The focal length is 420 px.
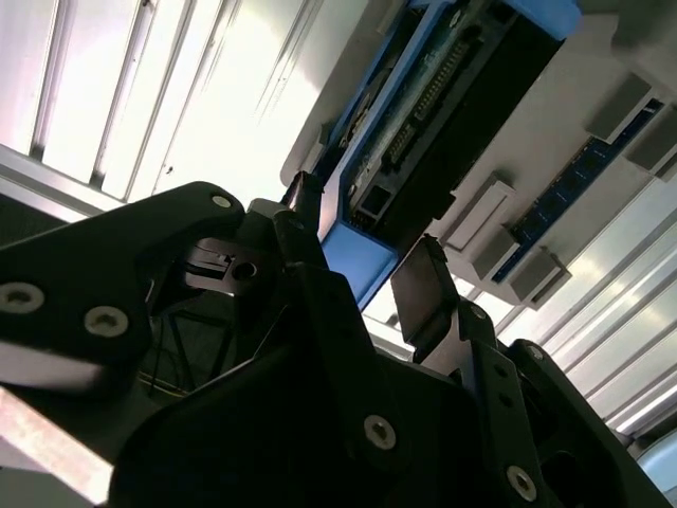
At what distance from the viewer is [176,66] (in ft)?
0.81

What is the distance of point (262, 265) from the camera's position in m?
0.10

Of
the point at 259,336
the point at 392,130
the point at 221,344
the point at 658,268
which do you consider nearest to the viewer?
the point at 259,336

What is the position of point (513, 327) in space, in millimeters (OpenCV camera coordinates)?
(144, 61, 340)

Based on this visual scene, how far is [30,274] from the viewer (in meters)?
0.06

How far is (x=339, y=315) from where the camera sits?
83 millimetres

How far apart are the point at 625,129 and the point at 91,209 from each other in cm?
34.1

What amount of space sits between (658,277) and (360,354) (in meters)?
0.34

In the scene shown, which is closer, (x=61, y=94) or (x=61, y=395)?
(x=61, y=395)

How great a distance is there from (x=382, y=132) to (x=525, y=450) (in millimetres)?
90

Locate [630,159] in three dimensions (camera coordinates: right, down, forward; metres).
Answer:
(0.182, -0.057, 0.256)

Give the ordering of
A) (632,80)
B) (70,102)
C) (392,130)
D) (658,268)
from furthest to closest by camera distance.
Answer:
(658,268)
(70,102)
(632,80)
(392,130)

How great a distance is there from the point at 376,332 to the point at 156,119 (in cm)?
22.4

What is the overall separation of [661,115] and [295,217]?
25.3cm

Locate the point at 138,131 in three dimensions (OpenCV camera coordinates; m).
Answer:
(-0.127, -0.077, 0.266)

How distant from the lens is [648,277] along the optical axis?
31.3cm

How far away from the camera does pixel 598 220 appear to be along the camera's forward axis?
0.934 feet

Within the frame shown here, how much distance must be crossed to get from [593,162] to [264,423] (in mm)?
254

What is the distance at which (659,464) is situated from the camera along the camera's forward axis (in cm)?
37.2

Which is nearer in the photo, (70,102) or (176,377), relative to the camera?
(70,102)

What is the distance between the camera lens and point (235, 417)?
65 mm

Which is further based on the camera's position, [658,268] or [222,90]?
[658,268]

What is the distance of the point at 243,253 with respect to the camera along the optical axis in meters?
0.10
